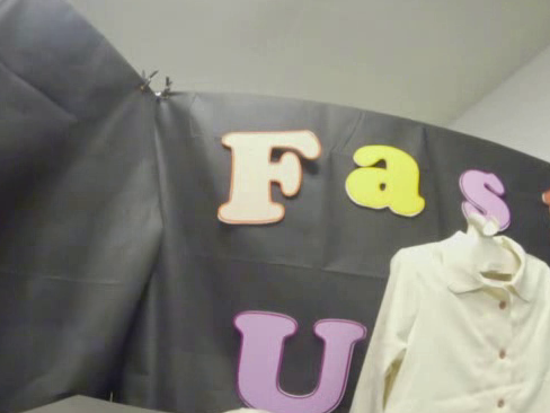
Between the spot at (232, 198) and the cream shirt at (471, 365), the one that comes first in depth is the cream shirt at (471, 365).
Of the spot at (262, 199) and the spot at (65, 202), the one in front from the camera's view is the spot at (65, 202).
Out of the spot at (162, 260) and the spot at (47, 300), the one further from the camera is the spot at (162, 260).
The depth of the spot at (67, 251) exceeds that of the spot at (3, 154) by thirteen centimetres.
